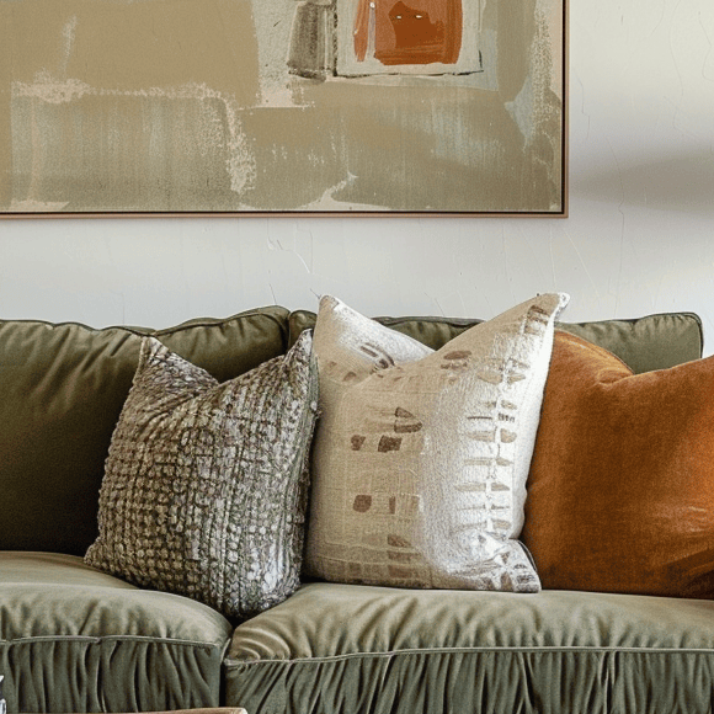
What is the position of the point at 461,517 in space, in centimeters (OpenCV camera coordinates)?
(17, 26, 194)

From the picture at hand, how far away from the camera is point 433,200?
272cm

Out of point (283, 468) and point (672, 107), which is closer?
point (283, 468)

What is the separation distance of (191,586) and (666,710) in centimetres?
73

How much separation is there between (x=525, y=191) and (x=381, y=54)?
0.43m

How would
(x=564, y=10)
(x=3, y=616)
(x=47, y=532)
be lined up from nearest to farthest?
(x=3, y=616)
(x=47, y=532)
(x=564, y=10)

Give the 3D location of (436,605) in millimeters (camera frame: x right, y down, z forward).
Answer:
(115, 362, 1776)

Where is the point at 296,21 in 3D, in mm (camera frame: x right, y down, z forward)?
(-128, -720, 2736)

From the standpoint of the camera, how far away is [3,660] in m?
1.71

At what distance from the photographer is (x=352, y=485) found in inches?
78.7

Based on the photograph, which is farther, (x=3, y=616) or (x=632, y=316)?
(x=632, y=316)

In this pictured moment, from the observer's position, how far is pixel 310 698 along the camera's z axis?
1.70 m

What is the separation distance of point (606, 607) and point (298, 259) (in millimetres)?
1245

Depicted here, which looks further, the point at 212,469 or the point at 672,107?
the point at 672,107

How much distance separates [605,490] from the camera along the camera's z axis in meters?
1.98

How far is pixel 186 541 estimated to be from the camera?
6.19 ft

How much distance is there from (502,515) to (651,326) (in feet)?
1.97

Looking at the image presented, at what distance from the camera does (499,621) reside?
1726 mm

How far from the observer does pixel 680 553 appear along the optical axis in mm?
1916

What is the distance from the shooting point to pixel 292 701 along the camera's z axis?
1698 millimetres

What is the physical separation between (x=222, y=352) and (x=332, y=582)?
1.85 ft

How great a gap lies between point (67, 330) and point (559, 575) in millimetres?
1063

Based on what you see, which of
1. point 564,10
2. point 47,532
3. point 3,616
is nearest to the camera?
point 3,616
